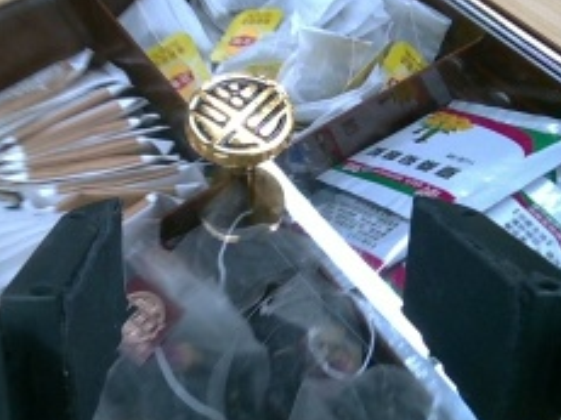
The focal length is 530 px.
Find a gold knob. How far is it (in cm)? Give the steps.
Position in the image: (241, 122)
Endpoints: (188, 121), (292, 121)
Apparent span = 292 − 188 = 104 px
Physical span ≈ 3.1 cm
Distance = focal length × physical span ÷ apparent span = 530 × 3.1 ÷ 104 = 15.8 cm
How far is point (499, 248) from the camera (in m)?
0.081
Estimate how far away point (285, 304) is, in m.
0.153
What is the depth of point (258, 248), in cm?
16.2
